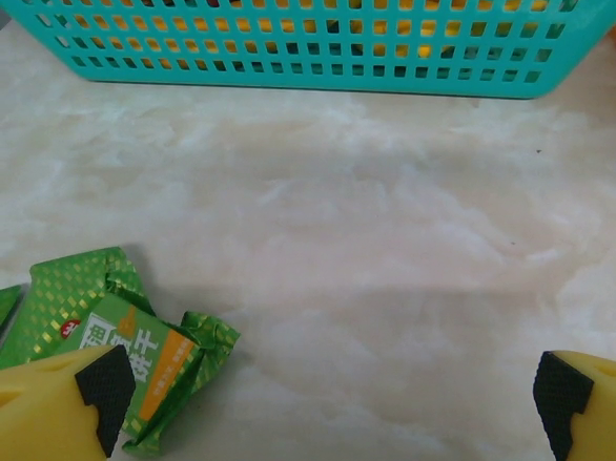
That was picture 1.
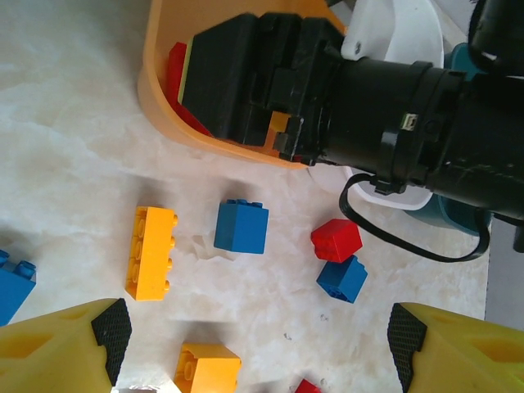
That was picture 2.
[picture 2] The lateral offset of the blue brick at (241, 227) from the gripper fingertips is 0.014 m to the left.
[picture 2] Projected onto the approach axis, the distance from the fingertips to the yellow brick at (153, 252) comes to 0.111 m.
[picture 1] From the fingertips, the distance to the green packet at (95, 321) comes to 0.091 m.
